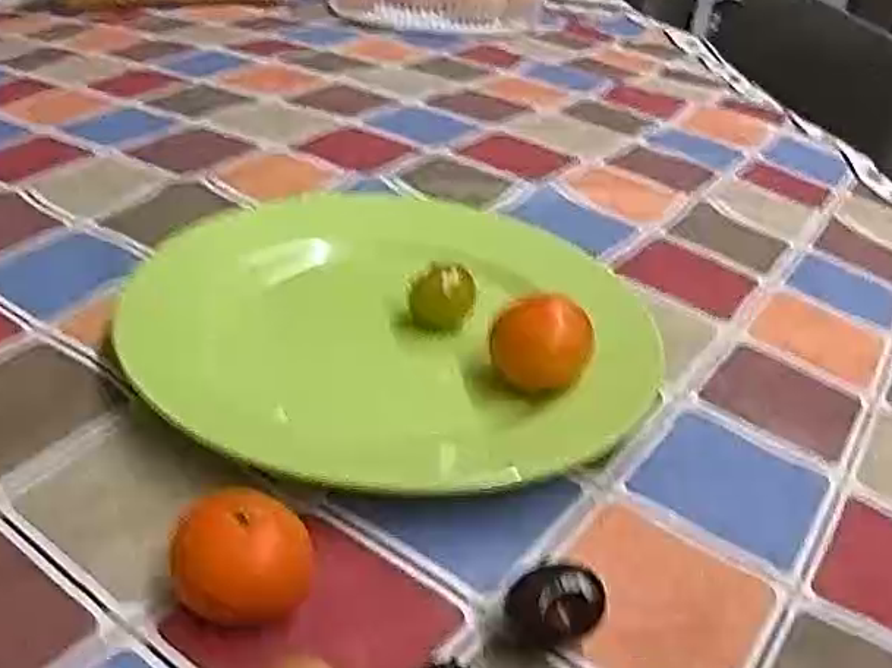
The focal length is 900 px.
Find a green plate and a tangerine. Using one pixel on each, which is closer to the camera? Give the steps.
Green plate: at (261, 327), depth ≈ 36.7 cm
Tangerine: at (238, 551), depth ≈ 23.8 cm
Comparison: 23.8 < 36.7
Closer to the camera: tangerine
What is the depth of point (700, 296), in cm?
43.2
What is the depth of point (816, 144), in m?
0.687
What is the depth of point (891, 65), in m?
0.661
